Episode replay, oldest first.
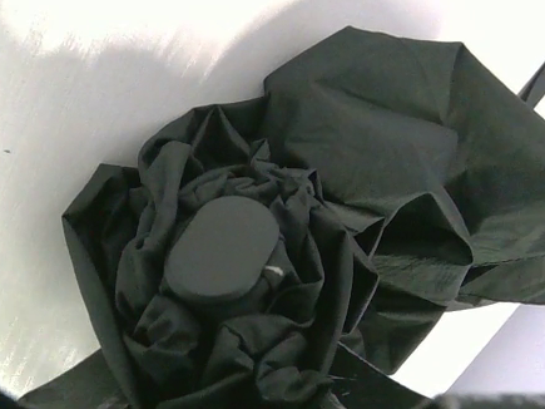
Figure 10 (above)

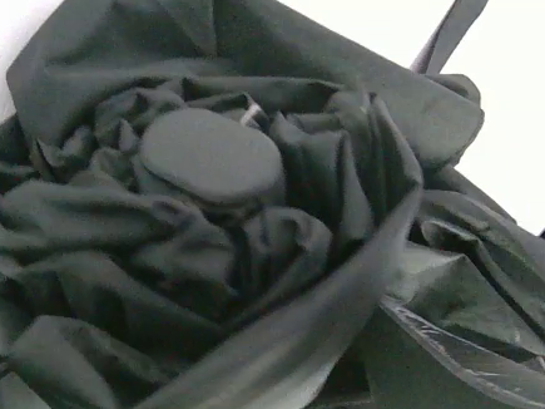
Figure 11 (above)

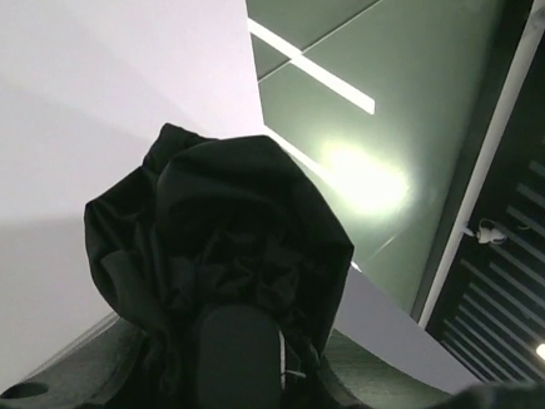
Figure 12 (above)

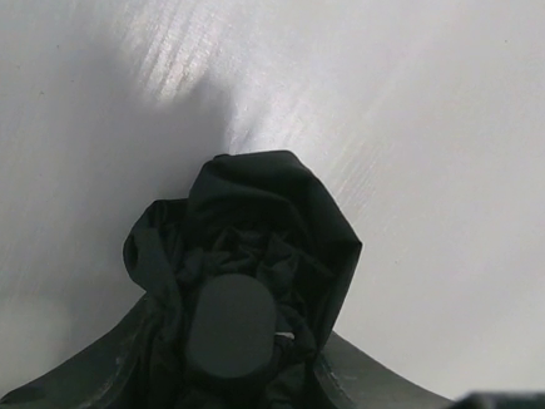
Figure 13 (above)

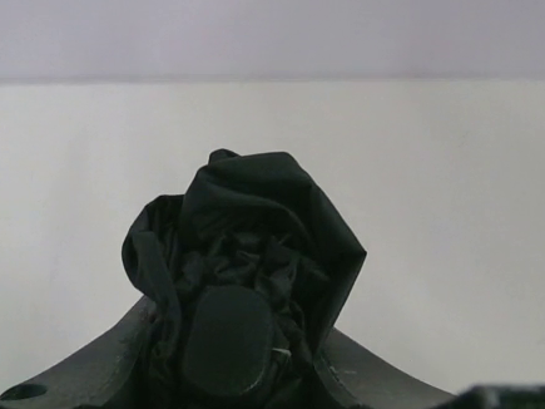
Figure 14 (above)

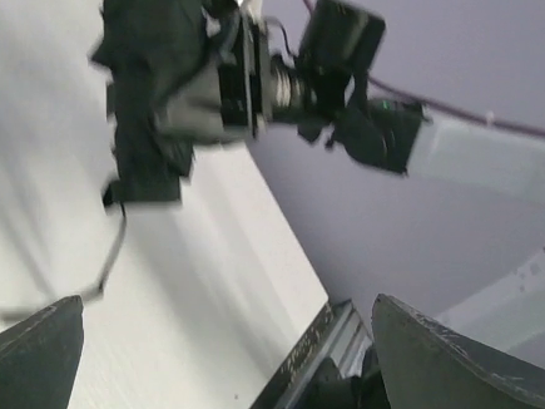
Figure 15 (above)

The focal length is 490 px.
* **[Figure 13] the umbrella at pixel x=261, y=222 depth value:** 10.2 cm
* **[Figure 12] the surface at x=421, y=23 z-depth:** 134.9 cm
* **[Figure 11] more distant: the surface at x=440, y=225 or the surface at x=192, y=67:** The surface at x=440, y=225
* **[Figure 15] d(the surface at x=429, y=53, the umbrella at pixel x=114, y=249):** 60.7 cm
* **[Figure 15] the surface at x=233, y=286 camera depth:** 60.8 cm
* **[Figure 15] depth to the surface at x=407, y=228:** 87.0 cm
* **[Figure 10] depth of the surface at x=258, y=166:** 10.8 cm
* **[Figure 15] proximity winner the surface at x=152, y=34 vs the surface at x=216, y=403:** The surface at x=152, y=34
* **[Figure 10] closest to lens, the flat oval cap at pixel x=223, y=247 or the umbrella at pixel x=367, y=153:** The flat oval cap
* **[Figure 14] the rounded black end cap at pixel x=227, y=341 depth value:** 8.6 cm
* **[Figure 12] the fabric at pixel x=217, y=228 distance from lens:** 9.4 cm
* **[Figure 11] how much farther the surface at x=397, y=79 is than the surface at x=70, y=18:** 4.7 cm
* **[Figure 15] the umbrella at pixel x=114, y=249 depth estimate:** 45.7 cm
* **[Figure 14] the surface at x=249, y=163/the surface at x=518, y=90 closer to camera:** The surface at x=249, y=163
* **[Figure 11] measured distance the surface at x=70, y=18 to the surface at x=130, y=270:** 5.1 cm
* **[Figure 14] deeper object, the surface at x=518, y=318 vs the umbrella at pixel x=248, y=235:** The surface at x=518, y=318
